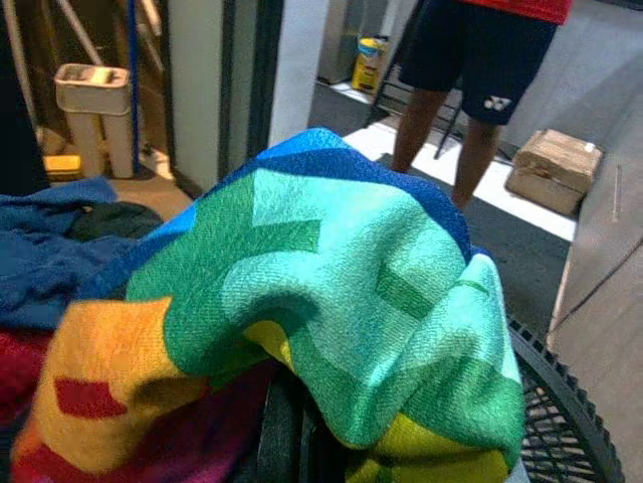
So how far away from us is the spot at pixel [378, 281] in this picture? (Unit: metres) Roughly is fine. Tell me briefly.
Depth: 0.07 m.
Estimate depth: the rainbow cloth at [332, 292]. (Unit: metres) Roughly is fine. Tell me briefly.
Around 0.06 m.
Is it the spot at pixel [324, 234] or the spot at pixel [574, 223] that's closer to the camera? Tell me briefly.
Closer: the spot at pixel [324, 234]
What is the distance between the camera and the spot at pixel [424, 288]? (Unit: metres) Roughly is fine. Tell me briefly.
That's 0.07 m.
